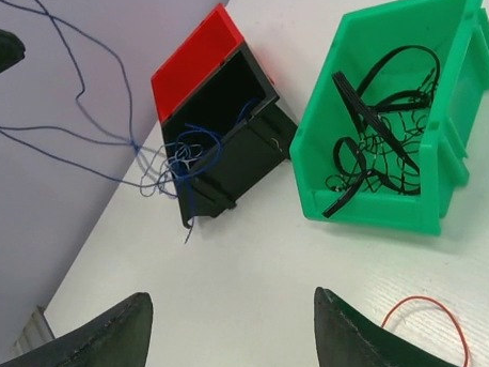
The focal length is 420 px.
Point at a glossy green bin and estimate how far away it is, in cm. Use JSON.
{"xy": [444, 20], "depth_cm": 32.0}
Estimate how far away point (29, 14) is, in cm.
56.2
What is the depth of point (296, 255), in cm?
40.7
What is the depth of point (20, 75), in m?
0.583
